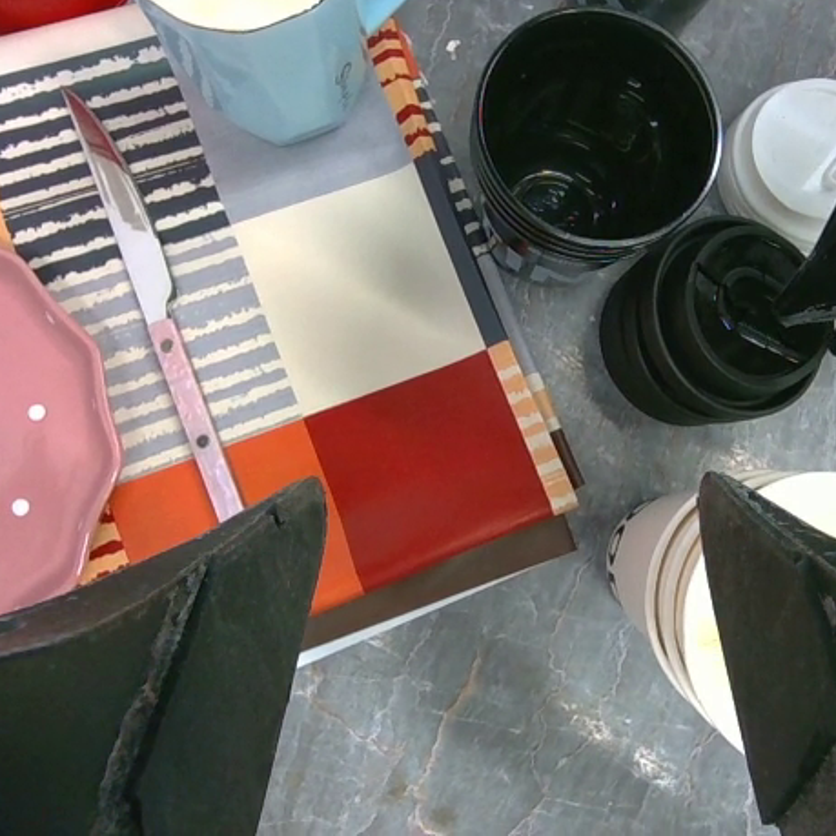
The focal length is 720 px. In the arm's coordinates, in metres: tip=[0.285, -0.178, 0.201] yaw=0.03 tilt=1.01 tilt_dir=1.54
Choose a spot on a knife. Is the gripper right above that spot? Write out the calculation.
Knife: pixel (133, 230)
Where the gripper would land: (481, 492)
Offset right in the picture ~ -0.160 m
Offset up in the picture ~ 0.120 m
Picture right, in the arm's axes = (cos(yaw), sin(yaw)) = (cos(0.03), sin(0.03)) = (1.000, 0.030)
Picture up, in the arm's axes = (-sin(yaw), cos(yaw)) = (-0.030, 1.000)
Move = offset right * picture right + offset up * picture up = -0.160 * (1.000, 0.030) + 0.120 * (-0.030, 1.000) = (-0.164, 0.115) m
New position = tip + move = (0.285, -0.178) + (-0.164, 0.115) = (0.121, -0.063) m
Distance to move = sqrt((-0.164)**2 + 0.115**2) = 0.200 m
Lined up (within 0.02 m)? 0.200 >= 0.02, so no
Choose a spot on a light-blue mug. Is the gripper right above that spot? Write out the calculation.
Light-blue mug: pixel (286, 79)
Where the gripper would land: (481, 492)
Offset right in the picture ~ -0.077 m
Offset up in the picture ~ 0.155 m
Picture right, in the arm's axes = (cos(yaw), sin(yaw)) = (cos(0.03), sin(0.03)) = (1.000, 0.030)
Picture up, in the arm's axes = (-sin(yaw), cos(yaw)) = (-0.030, 1.000)
Move = offset right * picture right + offset up * picture up = -0.077 * (1.000, 0.030) + 0.155 * (-0.030, 1.000) = (-0.082, 0.153) m
New position = tip + move = (0.285, -0.178) + (-0.082, 0.153) = (0.203, -0.025) m
Distance to move = sqrt((-0.082)**2 + 0.153**2) = 0.174 m
Lined up (within 0.02 m)? 0.174 >= 0.02, so no
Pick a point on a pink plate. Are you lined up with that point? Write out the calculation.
Pink plate: pixel (20, 430)
Where the gripper would land: (481, 492)
Offset right in the picture ~ -0.200 m
Offset up in the picture ~ 0.027 m
Picture right, in the arm's axes = (cos(yaw), sin(yaw)) = (cos(0.03), sin(0.03)) = (1.000, 0.030)
Picture up, in the arm's axes = (-sin(yaw), cos(yaw)) = (-0.030, 1.000)
Move = offset right * picture right + offset up * picture up = -0.200 * (1.000, 0.030) + 0.027 * (-0.030, 1.000) = (-0.201, 0.021) m
New position = tip + move = (0.285, -0.178) + (-0.201, 0.021) = (0.084, -0.157) m
Distance to move = sqrt((-0.201)**2 + 0.021**2) = 0.202 m
Lined up (within 0.02 m)? 0.202 >= 0.02, so no
